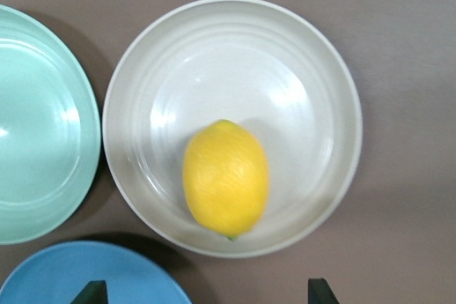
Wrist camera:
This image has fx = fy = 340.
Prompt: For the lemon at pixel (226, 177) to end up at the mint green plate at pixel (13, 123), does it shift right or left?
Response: Left.

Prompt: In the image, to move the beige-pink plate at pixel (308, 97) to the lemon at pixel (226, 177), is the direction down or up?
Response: Down.

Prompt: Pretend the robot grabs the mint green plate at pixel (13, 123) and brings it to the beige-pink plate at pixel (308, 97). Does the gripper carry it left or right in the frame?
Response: Right.

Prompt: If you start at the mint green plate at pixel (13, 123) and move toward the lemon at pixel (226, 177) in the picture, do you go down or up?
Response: Down.

